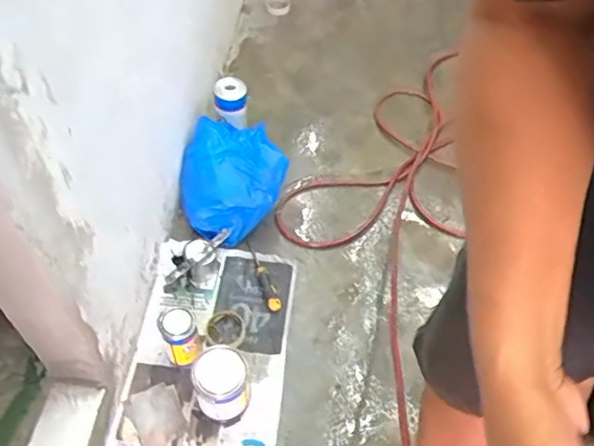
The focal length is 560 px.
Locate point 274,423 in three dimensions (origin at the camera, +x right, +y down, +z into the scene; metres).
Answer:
(-0.046, 0.399, 1.123)

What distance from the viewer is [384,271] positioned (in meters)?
1.363

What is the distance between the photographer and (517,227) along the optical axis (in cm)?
33.9

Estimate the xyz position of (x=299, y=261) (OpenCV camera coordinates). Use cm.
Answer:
(0.7, 9.4, 136.3)

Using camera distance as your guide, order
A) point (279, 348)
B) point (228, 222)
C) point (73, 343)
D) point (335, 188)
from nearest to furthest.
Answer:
point (73, 343) < point (279, 348) < point (228, 222) < point (335, 188)

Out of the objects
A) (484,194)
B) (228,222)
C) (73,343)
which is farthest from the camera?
(228,222)

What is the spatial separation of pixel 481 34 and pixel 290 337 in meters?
0.965

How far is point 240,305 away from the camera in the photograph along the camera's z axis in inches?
50.66

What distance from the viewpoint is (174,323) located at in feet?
3.577

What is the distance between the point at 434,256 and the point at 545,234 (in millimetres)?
1055

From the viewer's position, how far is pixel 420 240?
140.2 cm

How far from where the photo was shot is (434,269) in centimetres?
134.5

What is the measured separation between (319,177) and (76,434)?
865 mm

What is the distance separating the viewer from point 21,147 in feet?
2.062

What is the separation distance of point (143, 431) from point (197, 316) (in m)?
0.274

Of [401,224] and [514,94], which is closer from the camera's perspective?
[514,94]

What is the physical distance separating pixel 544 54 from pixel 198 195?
100.1 centimetres

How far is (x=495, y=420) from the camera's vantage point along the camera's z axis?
1.051ft

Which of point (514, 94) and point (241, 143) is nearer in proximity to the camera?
point (514, 94)

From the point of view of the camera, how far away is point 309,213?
1.461 metres

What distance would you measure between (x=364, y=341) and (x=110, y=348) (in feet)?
1.773

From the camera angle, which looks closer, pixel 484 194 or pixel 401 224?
pixel 484 194

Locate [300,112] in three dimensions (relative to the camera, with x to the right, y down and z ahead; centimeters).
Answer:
(1.2, -34.3, 174.9)
